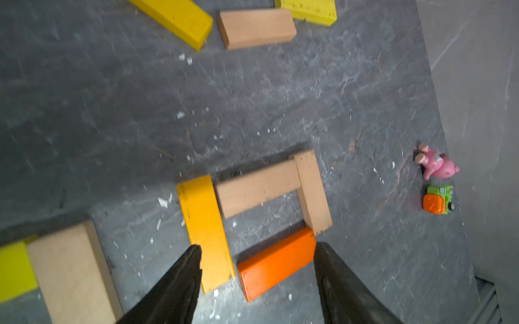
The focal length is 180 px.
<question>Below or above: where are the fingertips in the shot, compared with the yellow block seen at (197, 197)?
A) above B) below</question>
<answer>B)</answer>
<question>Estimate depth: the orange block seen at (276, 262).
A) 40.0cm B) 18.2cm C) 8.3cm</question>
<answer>B)</answer>
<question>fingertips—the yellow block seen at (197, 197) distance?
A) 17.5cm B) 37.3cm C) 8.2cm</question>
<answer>C)</answer>
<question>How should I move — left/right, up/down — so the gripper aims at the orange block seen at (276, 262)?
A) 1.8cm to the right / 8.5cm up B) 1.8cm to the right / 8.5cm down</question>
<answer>B)</answer>
